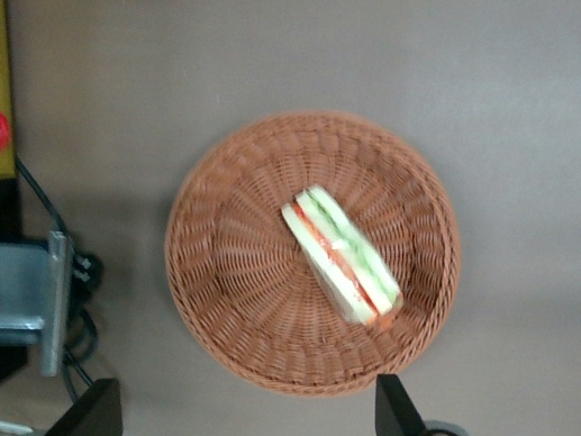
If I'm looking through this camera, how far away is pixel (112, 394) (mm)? 140
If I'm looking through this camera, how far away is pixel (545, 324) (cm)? 46.9
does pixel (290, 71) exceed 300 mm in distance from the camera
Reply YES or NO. YES
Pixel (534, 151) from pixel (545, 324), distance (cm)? 19.3
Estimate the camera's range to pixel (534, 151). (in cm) 44.1
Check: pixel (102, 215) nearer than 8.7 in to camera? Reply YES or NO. NO
